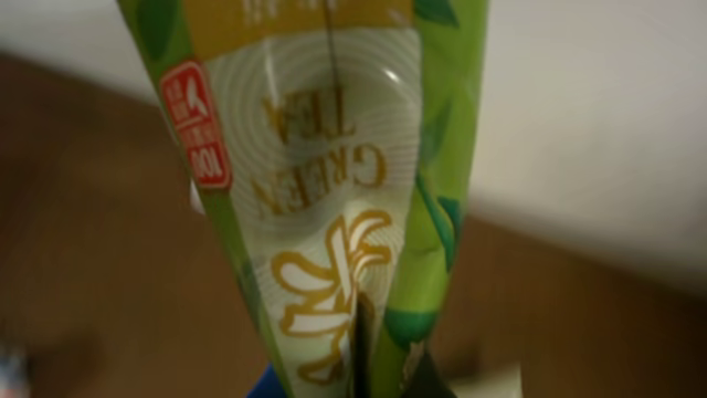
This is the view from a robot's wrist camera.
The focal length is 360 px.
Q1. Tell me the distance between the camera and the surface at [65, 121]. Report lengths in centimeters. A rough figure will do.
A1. Estimated at 48 cm.

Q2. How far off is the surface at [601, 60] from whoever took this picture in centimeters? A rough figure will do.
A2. Roughly 33 cm from the viewpoint.

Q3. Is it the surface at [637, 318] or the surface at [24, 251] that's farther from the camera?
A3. The surface at [637, 318], I'd say.

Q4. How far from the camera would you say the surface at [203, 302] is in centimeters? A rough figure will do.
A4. It's roughly 41 cm from the lens.

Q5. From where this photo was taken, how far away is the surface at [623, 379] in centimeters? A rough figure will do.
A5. 49 cm, roughly.

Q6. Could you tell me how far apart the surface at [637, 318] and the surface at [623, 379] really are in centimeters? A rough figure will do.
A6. Close to 11 cm.

